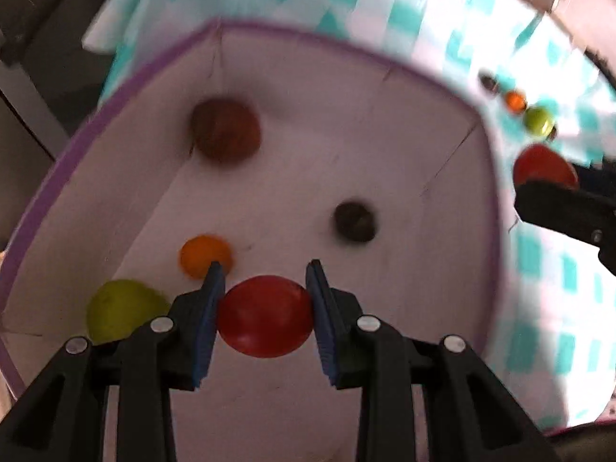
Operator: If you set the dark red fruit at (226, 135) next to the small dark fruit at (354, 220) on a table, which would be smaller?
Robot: The small dark fruit
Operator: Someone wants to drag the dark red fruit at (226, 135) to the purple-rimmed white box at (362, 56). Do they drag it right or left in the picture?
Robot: Right
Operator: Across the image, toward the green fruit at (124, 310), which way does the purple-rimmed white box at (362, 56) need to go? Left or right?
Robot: Left
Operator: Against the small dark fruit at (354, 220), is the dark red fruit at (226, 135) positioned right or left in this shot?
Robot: Left
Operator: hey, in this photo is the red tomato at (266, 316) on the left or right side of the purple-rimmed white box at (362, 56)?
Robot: Left
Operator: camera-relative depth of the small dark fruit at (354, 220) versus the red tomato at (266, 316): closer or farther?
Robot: Farther
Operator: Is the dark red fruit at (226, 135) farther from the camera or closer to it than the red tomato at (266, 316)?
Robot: Farther
